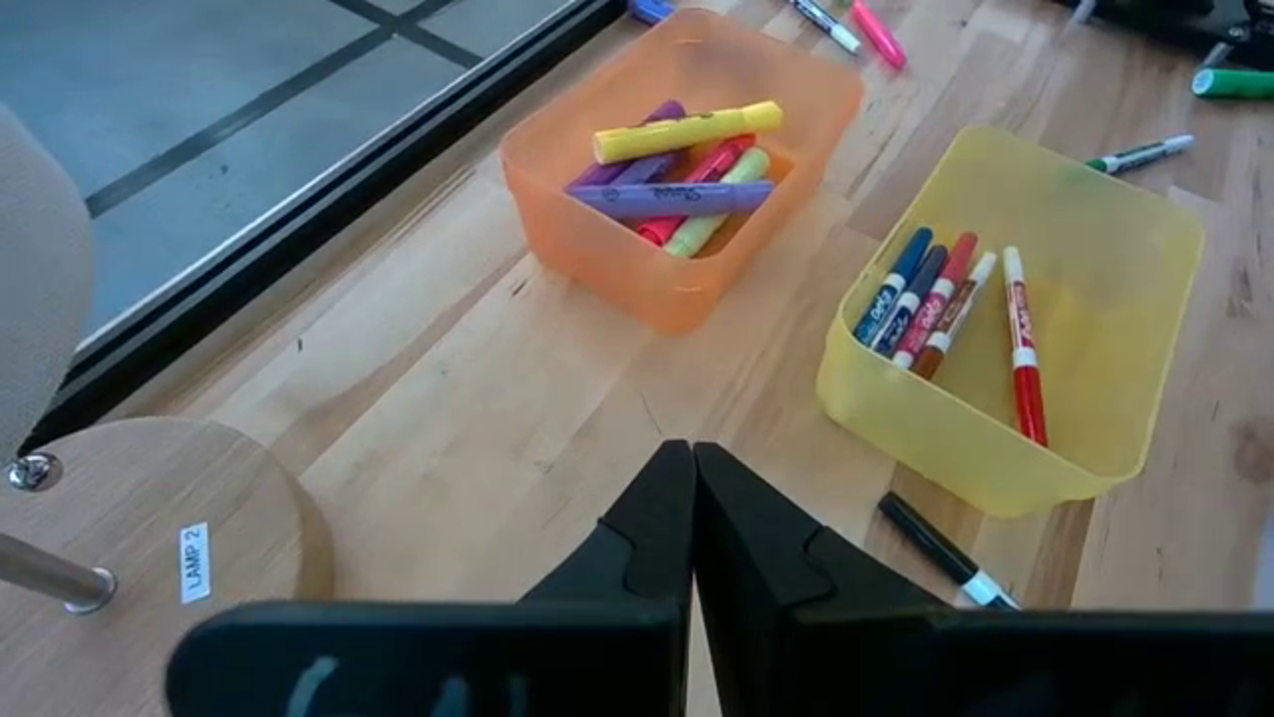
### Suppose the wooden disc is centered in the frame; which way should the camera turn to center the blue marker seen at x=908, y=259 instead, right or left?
Right

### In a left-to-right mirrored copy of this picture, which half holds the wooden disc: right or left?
Right

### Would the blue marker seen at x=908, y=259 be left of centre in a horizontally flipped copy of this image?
Yes

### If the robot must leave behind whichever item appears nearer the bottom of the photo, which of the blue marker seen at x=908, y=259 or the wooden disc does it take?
The blue marker

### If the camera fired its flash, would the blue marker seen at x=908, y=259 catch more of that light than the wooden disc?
No

